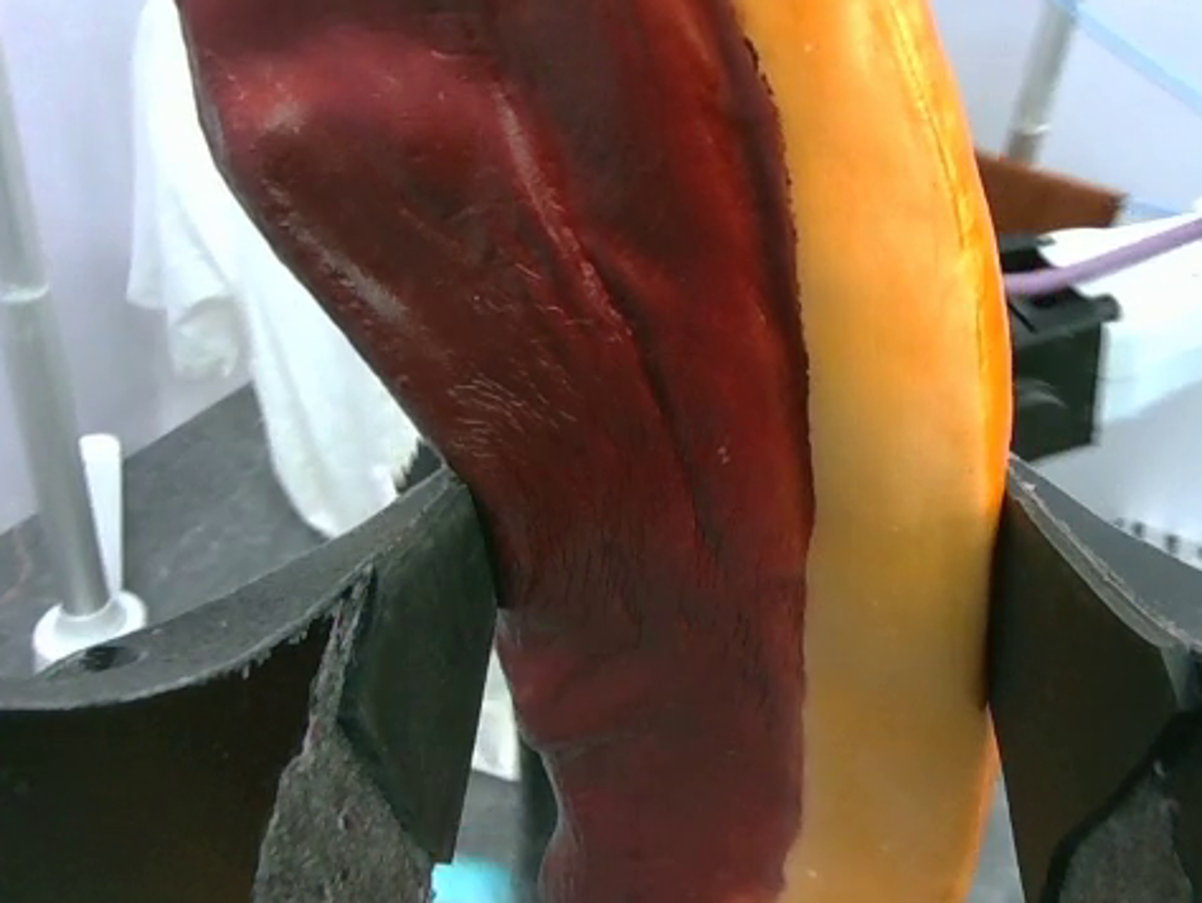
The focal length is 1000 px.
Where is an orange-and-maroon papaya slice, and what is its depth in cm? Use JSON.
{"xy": [579, 97], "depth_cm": 10.1}
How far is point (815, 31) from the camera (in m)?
0.095
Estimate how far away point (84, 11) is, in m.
0.598
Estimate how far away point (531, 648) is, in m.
0.138
